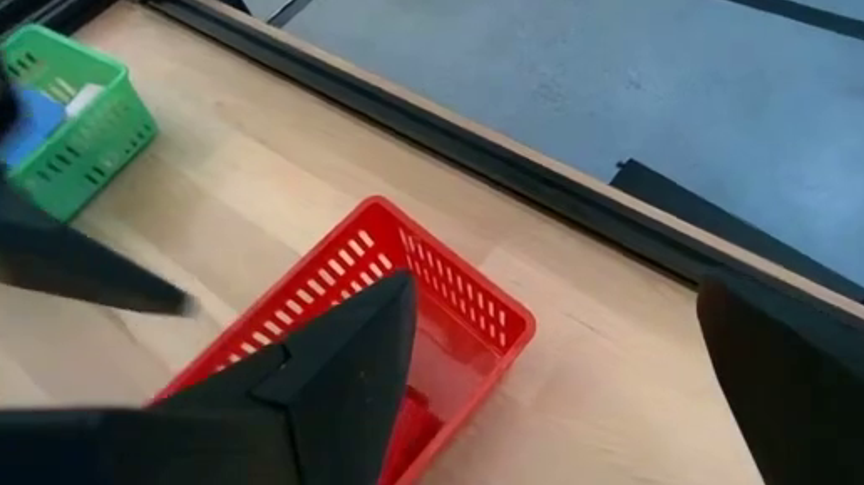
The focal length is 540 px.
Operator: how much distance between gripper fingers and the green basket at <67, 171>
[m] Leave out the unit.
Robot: 0.382
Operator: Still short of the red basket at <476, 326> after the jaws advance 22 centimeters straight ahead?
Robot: No
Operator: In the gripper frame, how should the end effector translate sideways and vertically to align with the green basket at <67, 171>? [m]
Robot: 0.298 left and 0.048 down
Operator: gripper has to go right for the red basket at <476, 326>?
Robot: No
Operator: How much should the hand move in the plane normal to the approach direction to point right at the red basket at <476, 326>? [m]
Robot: 0.031 left and 0.110 down
